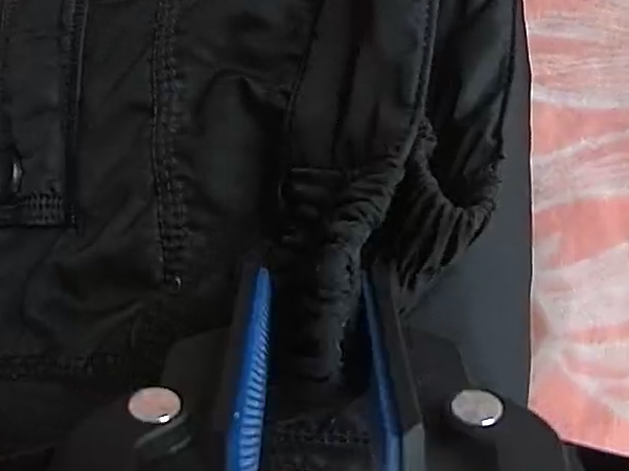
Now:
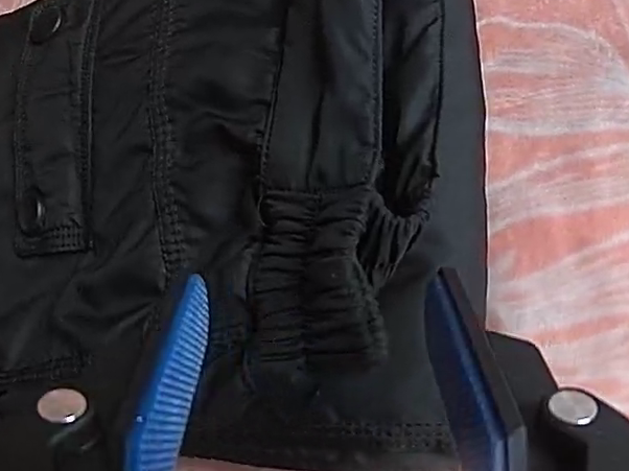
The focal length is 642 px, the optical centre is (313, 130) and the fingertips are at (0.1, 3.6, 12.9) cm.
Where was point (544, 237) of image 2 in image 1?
[593, 221]
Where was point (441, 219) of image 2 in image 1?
[499, 197]
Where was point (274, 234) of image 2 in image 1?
[293, 221]
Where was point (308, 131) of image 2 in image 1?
[337, 91]
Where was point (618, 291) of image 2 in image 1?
out of view
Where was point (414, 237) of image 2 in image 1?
[477, 231]
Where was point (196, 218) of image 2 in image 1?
[203, 198]
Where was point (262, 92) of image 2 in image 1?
[294, 45]
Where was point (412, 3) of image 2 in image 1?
out of view
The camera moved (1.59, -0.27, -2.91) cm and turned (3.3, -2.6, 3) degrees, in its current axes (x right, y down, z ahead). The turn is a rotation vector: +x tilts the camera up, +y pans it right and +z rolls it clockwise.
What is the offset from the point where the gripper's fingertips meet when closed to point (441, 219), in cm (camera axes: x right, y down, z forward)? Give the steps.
Match in image 1: (499, 197)
Lens distortion: small
Without the rotation = (499, 197) rotated by (-3.3, 2.6, -3) degrees = (537, 225)
Shift in x = 537 - 441 = 96 px
Pixels from centre = 537 - 313 = 224 px
Depth = (focal length × move right - pixels from centre × move ahead) / shift = (642 × 1.59 - 224 × (-2.91)) / 96 = (1020.78 - (-651.84)) / 96 = 1672.62 / 96 = 17.4 cm
Right of the camera ≈ 3.6 cm
Down from the camera ≈ 2.5 cm
Offset = (right, down, depth) - fingertips = (3.6, 2.5, 17.4) - (0.1, 3.6, 12.9) = (3.5, -1.1, 4.5) cm
Would closing now pinch that exact spot? no
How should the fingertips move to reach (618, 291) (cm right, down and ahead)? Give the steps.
Match in image 1: out of view, so can't triangulate
Depth ≈ 17.1 cm
Right of the camera ≈ 9.1 cm
Down from the camera ≈ 4.8 cm
Offset = (right, down, depth) - fingertips = (9.1, 4.8, 17.1) - (0.1, 3.6, 12.9) = (9.0, 1.2, 4.2) cm
Would closing now pinch that exact spot? no
